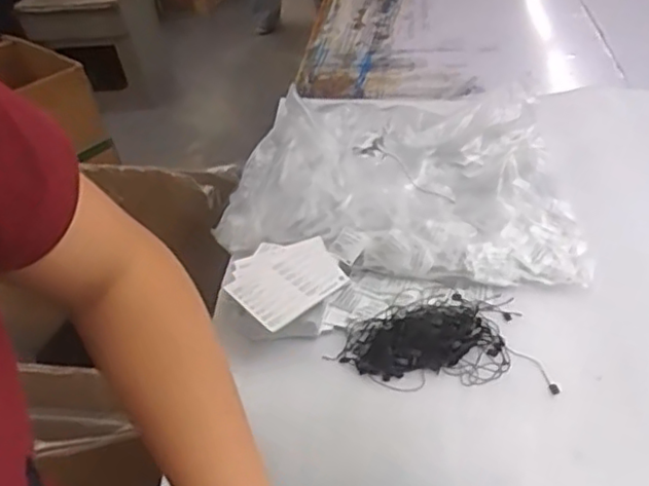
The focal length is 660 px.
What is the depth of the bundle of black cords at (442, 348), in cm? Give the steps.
Edge pixels: (325, 359), (542, 365)
True size ≈ 22.9 cm
Size in the image = sqrt((542 - 325)^2 + (365 - 359)^2) = 217 px
Depth = focal length * true size / size in the image = 660 * 22.9 / 217 = 69.6 cm
